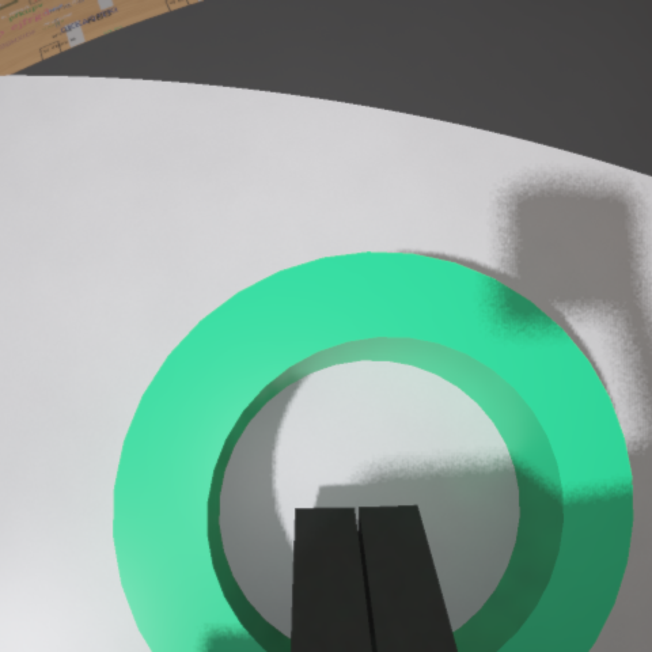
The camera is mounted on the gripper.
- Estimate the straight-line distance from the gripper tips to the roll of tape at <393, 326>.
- 4.5 centimeters
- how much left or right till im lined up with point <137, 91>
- Left 6.4 centimeters
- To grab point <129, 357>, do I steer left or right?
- Left
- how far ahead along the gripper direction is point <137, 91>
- 7.4 centimeters
